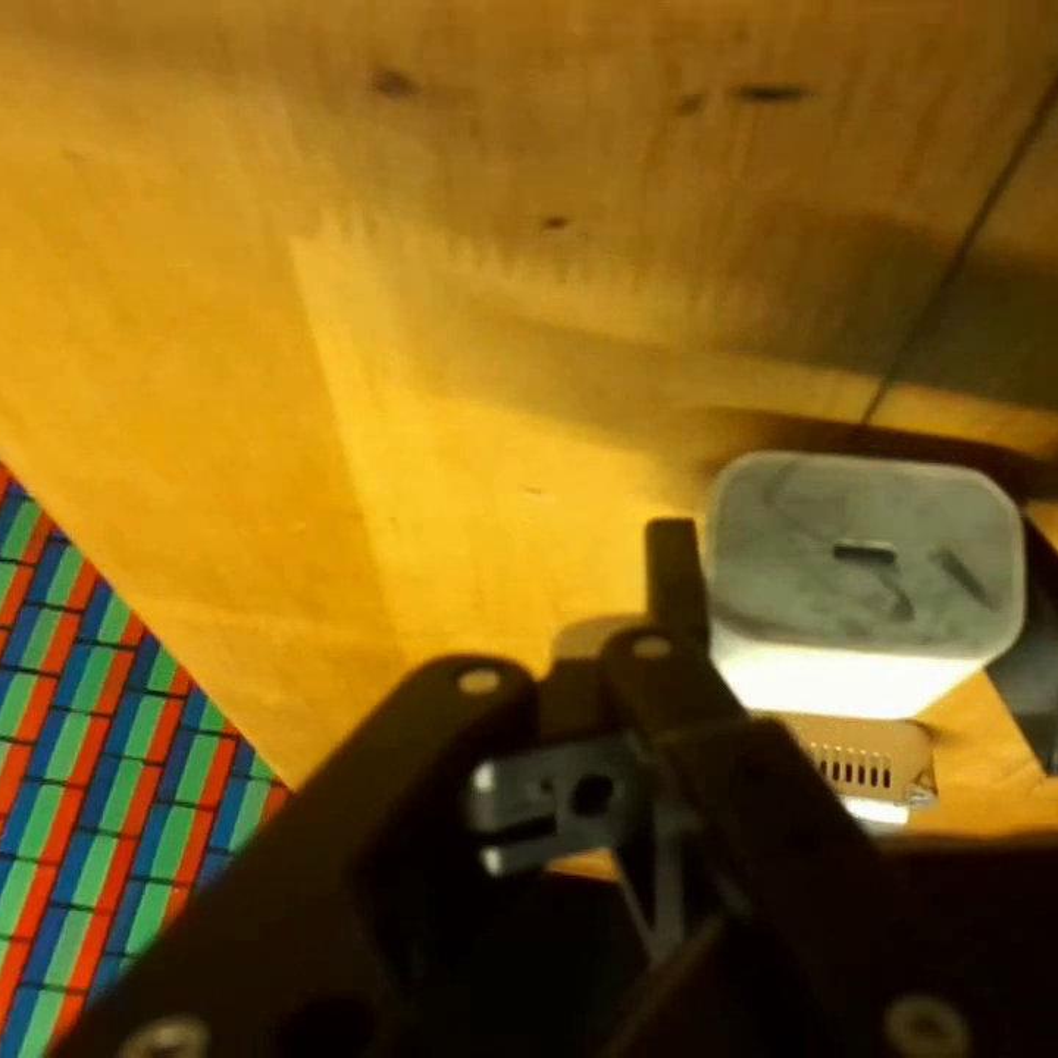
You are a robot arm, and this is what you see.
Question: To grasp the white charger block, what opening width is needed? I need it in mm. No need to be exact.
Answer: Around 42 mm

Question: From the camera, how far is the white charger block? I need it in mm. No need to be exact.
Answer: Around 143 mm

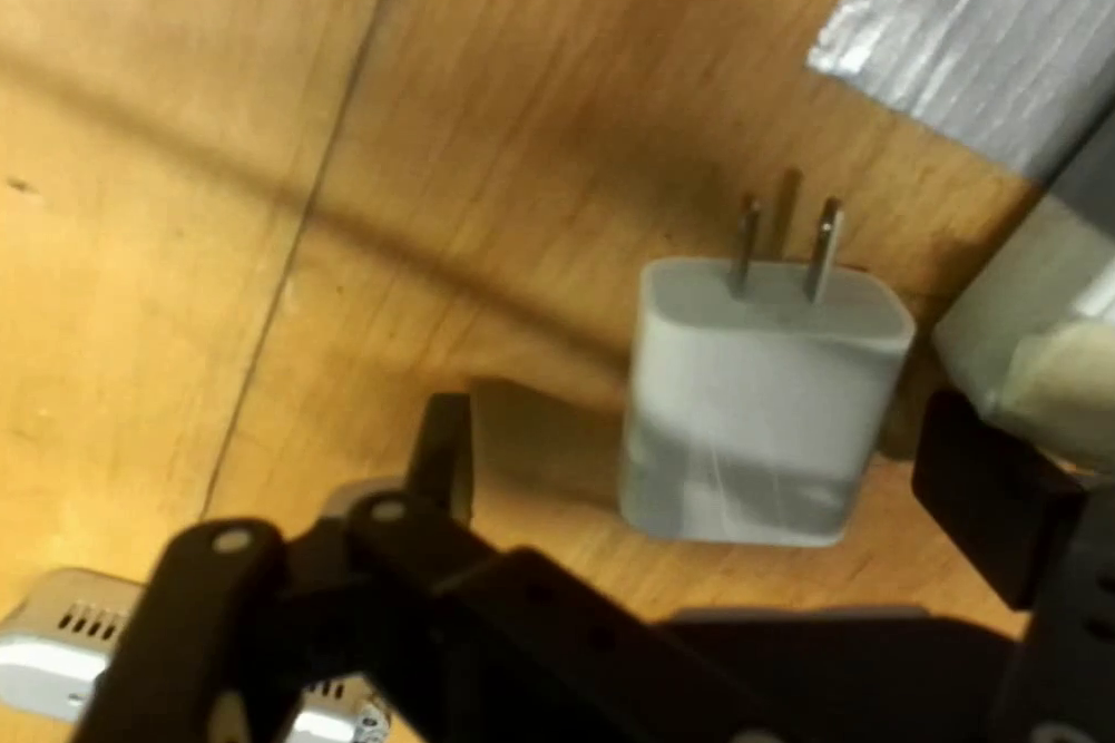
Question: From the camera, how far is the white charger block located at (764, 365)? I need it in mm. No need to be exact.
Answer: Around 127 mm

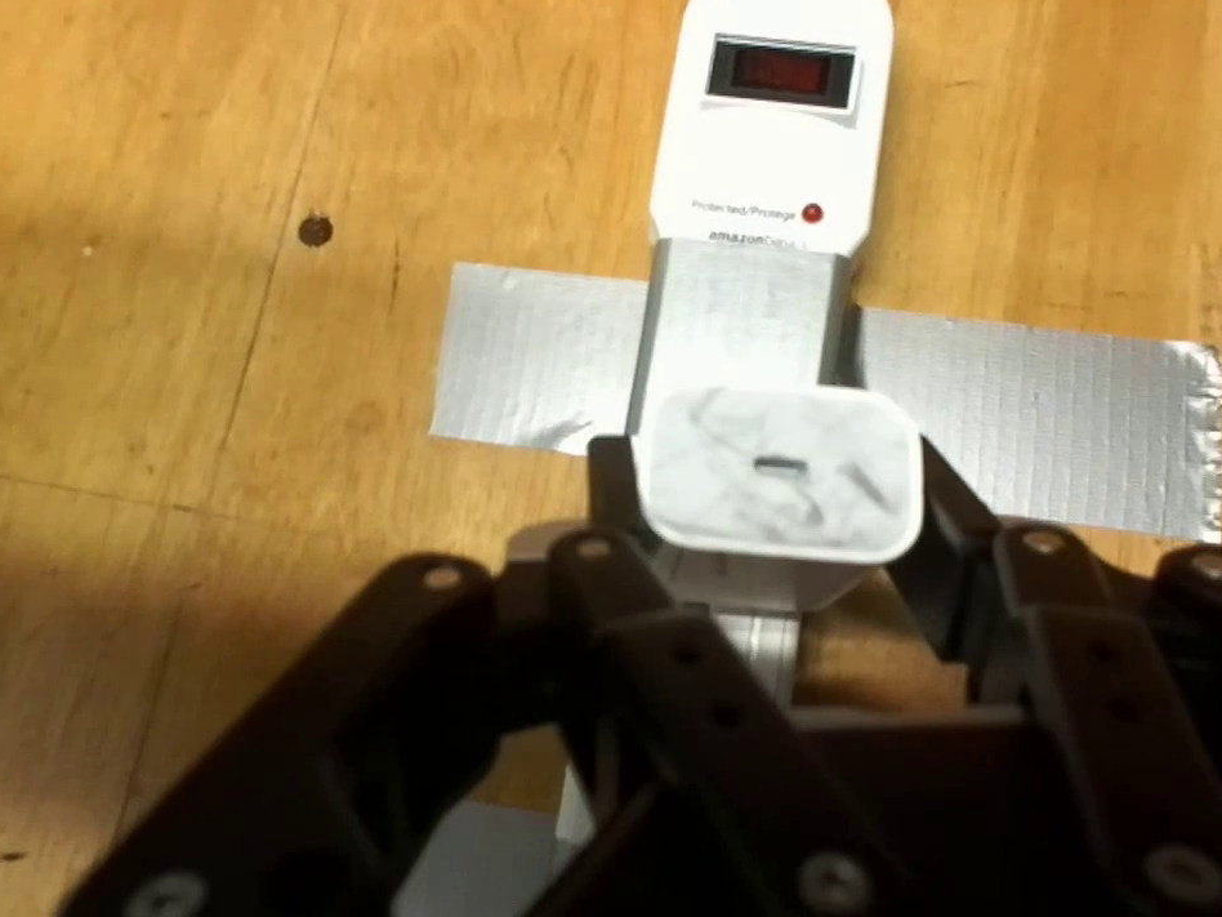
Question: From the camera, how far is the white charger block located at (777, 467)? I need it in mm. No need to be exact.
Answer: Around 140 mm

